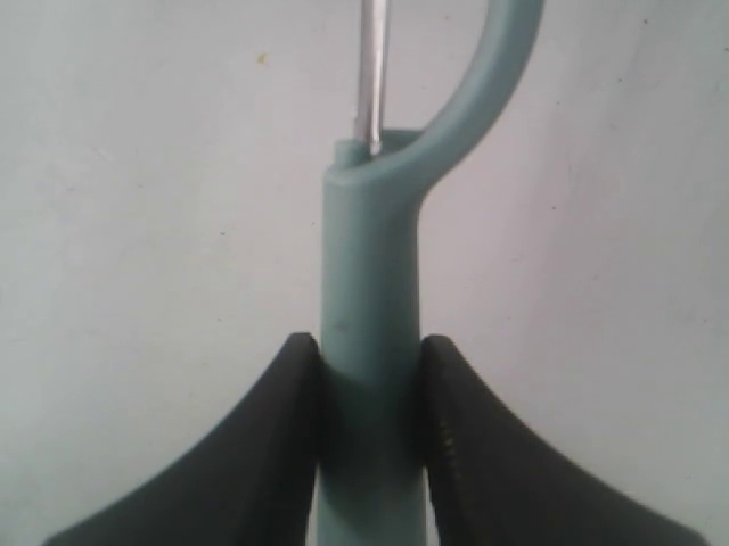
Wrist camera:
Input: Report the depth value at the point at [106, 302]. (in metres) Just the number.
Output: 0.210
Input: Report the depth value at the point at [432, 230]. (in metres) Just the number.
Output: 0.201
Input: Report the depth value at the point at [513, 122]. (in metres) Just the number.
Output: 0.190
